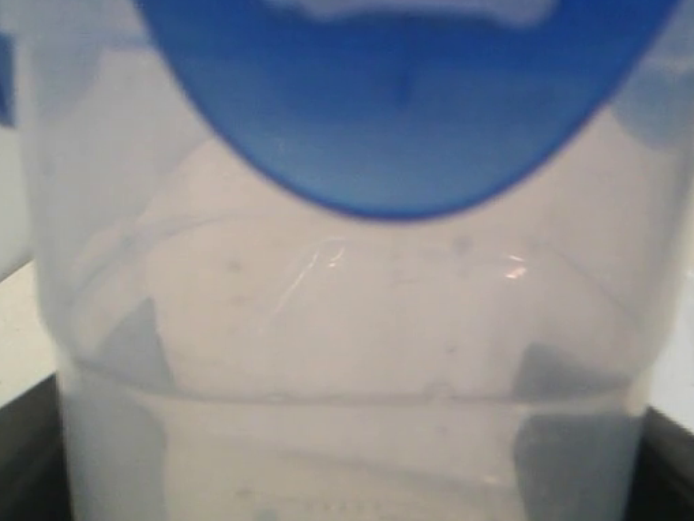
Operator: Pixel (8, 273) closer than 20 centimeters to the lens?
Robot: nope
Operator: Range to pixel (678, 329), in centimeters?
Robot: It's 37 centimeters away.
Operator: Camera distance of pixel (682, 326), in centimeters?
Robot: It's about 37 centimeters away.
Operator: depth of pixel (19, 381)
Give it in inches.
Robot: Depth: 15 inches.
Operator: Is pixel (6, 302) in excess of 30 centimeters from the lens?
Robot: yep
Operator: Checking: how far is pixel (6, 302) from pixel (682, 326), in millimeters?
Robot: About 430 millimeters.
